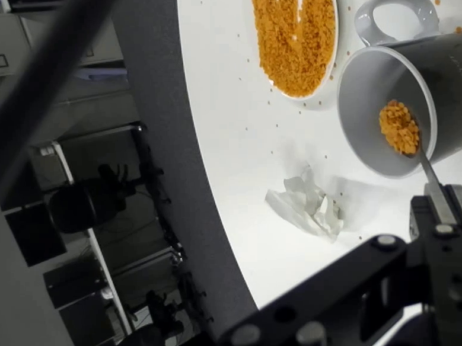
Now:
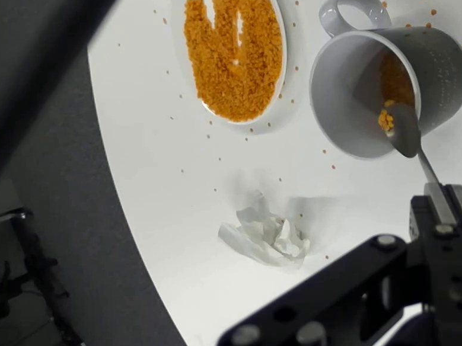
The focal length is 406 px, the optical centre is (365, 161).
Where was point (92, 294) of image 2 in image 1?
[188, 204]
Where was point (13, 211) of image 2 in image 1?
[132, 123]
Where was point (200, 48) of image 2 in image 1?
[264, 19]
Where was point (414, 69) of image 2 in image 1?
[433, 95]
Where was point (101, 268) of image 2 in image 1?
[196, 184]
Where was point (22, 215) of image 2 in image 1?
[139, 128]
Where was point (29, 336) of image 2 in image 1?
[139, 229]
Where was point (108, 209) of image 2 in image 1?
hidden
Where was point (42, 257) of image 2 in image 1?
[152, 166]
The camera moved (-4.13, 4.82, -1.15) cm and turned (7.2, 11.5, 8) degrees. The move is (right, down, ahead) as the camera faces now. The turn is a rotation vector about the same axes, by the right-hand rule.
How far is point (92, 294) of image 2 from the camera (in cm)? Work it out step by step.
Match in image 1: (188, 204)
Lens distortion: small
Corrected for the turn = (188, 204) rotated by (-7.2, -11.5, -8) degrees = (87, 299)
Disparity in x = 87 - 92 = -5 px, too small to triangulate
Depth ≈ 325.9 cm
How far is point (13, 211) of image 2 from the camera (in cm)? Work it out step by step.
Match in image 1: (132, 123)
Lens distortion: small
Corrected for the turn = (132, 123) rotated by (-7.2, -11.5, -8) degrees = (8, 216)
Disparity in x = 8 - 13 = -5 px, too small to triangulate
Depth ≈ 354.8 cm
